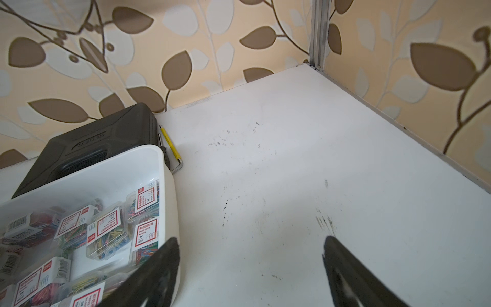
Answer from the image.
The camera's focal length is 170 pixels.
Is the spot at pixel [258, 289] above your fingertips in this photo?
No.

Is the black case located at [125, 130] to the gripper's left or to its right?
Left, judging by the image.

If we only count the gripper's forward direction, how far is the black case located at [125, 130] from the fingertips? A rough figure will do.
Around 28 centimeters to go.

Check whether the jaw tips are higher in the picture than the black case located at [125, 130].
No.

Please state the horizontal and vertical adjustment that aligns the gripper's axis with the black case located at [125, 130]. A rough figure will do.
It's 27 centimeters left and 4 centimeters down.

